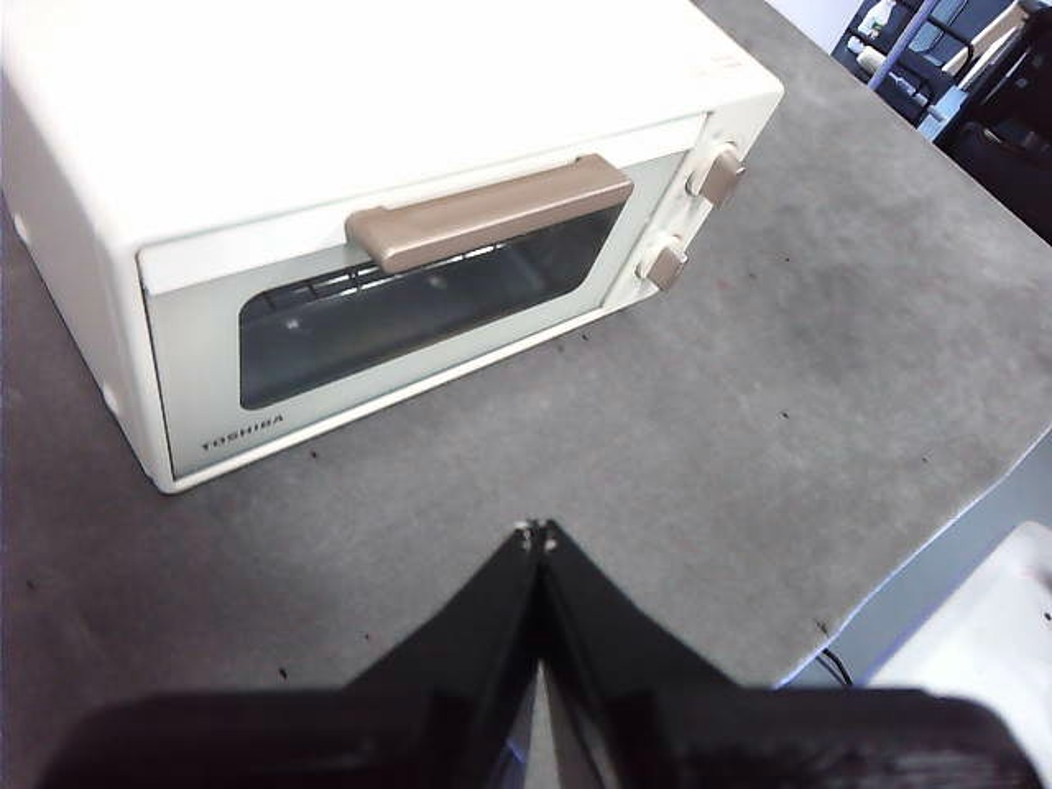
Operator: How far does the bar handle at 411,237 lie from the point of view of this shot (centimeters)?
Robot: 28.0 centimeters
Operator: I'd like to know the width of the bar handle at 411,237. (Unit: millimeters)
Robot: 25 millimeters
